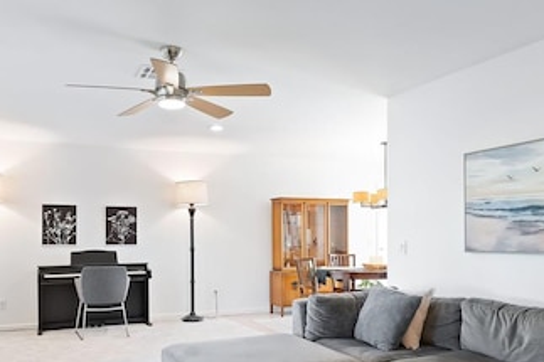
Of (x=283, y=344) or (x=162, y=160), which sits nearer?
(x=283, y=344)

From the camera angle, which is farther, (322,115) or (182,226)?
(182,226)

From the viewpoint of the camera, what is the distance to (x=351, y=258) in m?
7.80

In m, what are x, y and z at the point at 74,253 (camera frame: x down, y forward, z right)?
(0.92, 6.21, -2.49)

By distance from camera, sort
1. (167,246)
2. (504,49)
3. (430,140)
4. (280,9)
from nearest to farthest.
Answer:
(280,9) < (504,49) < (430,140) < (167,246)

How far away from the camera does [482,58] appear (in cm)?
367

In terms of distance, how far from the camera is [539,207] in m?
3.26

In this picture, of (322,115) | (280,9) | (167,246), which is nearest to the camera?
(280,9)

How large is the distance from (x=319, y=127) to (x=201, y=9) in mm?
3160

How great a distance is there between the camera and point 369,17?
2.97m

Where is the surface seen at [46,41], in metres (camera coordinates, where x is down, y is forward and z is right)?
(-0.85, 3.16, -1.40)

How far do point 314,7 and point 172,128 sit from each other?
10.8ft

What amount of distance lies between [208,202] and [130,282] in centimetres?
155

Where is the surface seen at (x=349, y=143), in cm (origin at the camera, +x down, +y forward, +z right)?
(-46, 689, 101)

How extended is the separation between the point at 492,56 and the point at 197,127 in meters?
3.11

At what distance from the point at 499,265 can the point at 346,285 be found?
311 cm

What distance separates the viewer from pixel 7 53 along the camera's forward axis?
3.33 m

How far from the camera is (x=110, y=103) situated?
4.63 m

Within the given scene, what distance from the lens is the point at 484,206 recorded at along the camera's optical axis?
3621 millimetres

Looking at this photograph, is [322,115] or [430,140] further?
[322,115]

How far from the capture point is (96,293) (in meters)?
5.56

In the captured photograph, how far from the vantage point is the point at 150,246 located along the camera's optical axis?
6856mm

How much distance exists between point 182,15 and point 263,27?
1.56 ft
